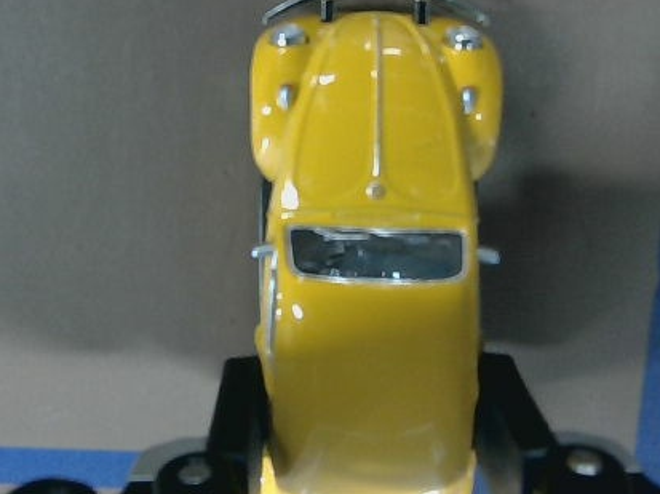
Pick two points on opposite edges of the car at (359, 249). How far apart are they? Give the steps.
Real span ≈ 4.0 cm
Opposite edges: (256, 249), (477, 249)
Span in the image = 477 - 256 = 221 px
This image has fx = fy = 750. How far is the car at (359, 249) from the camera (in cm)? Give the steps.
Depth = focal length * real span / span in the image = 750 * 4.0 / 221 = 13.6 cm
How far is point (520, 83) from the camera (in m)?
0.163
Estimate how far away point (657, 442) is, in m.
0.185
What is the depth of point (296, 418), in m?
0.131
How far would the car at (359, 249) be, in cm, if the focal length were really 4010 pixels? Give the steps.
Depth = focal length * real span / span in the image = 4010 * 4.0 / 221 = 72.6 cm
